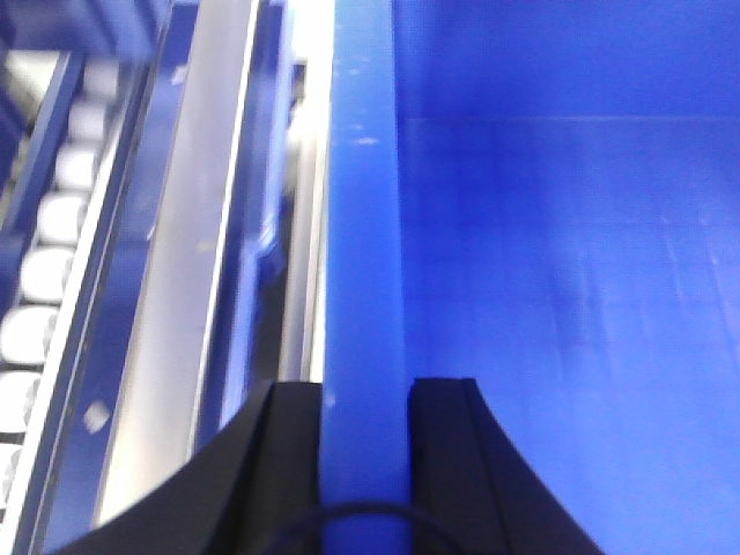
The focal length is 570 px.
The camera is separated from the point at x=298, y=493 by 8.2 cm.
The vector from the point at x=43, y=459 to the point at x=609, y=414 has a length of 27.5 cm.
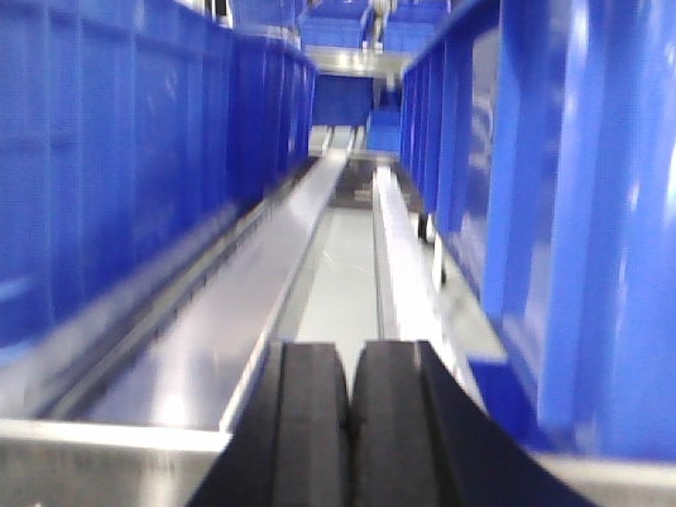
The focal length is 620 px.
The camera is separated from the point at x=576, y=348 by 21.0 cm.
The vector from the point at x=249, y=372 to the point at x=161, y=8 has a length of 23.0 cm.
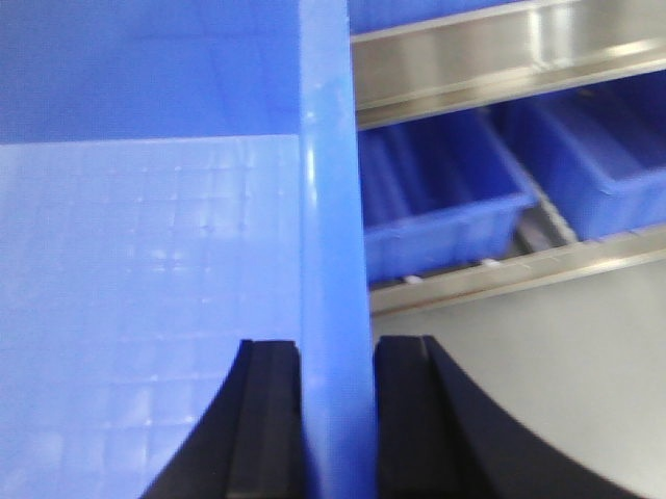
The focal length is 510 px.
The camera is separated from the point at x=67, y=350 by 27.5 cm.
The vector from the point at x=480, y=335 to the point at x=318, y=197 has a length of 101.2 cm.
